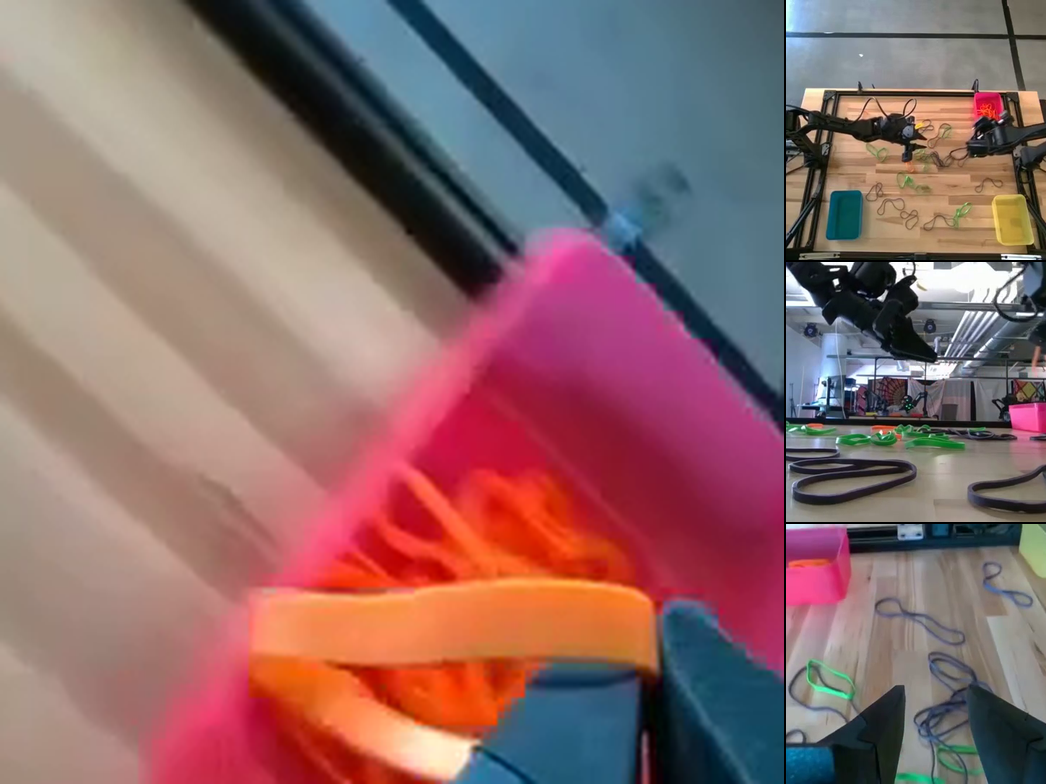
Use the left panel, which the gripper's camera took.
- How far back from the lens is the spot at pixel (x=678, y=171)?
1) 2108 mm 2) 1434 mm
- 1
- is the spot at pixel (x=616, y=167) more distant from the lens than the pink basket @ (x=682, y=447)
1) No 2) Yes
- 2
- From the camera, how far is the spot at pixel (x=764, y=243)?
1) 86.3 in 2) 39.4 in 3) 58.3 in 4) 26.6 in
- 1
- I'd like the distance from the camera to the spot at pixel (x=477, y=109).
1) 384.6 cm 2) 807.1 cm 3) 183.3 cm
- 3
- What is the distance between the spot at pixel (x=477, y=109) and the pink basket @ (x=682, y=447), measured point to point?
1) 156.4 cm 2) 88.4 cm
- 1
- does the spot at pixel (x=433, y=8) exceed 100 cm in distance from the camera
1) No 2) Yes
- 2
